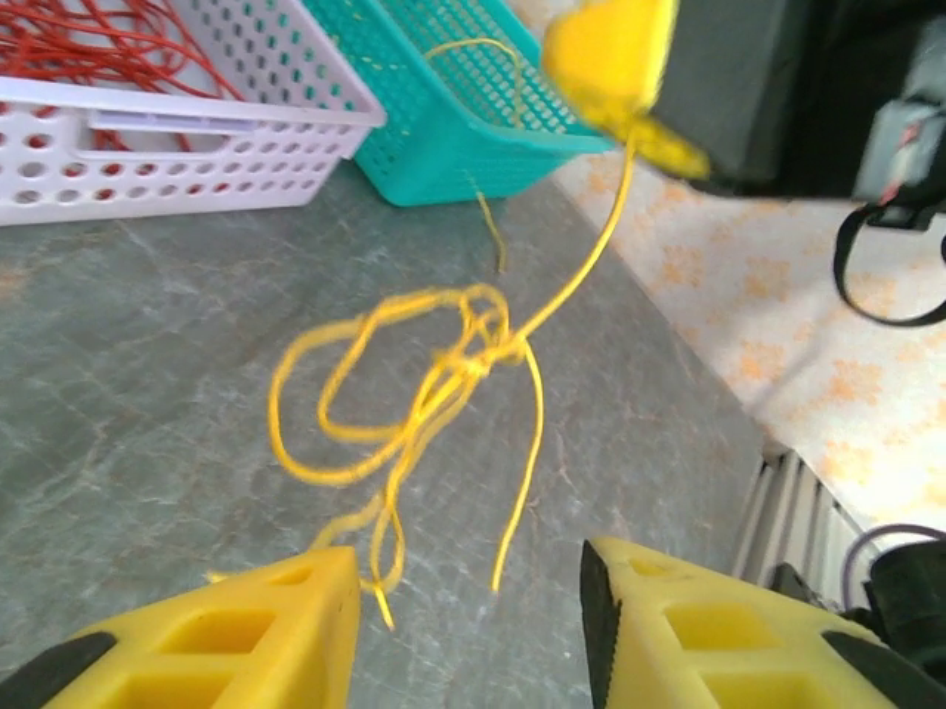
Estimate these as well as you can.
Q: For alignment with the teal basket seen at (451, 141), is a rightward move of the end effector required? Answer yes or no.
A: No.
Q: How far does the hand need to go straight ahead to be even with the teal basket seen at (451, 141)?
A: The forward distance from the fingertips along the gripper's axis to the teal basket seen at (451, 141) is 31.6cm.
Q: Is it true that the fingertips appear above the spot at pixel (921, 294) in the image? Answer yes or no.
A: No.
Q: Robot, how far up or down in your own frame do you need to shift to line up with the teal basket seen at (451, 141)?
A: In the gripper frame, the vertical correction needed to align with the teal basket seen at (451, 141) is 3.5cm up.
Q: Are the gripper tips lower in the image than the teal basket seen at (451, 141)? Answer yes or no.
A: Yes.
